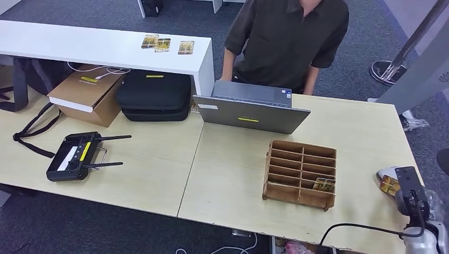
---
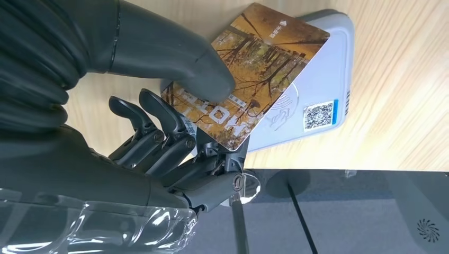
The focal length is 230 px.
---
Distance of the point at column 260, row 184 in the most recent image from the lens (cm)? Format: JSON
{"result_cm": 99.1}
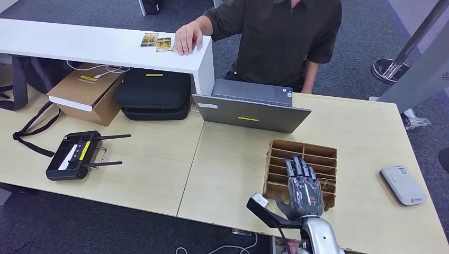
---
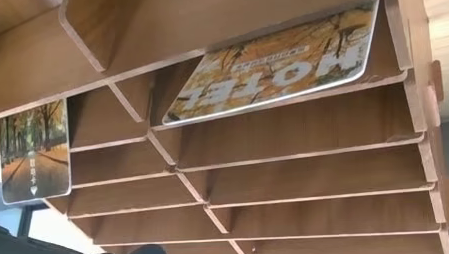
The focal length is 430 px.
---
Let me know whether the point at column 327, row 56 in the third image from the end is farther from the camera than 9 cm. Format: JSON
{"result": true}
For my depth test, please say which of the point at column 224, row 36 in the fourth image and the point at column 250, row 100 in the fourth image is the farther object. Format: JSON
{"result": "point at column 224, row 36 in the fourth image"}
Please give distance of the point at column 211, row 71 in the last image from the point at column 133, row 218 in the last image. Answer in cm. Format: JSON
{"result_cm": 15.3}
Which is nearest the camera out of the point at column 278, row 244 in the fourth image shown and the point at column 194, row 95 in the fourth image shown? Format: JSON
{"result": "point at column 194, row 95 in the fourth image shown"}
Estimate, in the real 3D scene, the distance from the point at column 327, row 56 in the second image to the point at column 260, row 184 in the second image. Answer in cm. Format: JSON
{"result_cm": 88.8}
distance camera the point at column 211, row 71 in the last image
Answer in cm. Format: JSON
{"result_cm": 13.0}
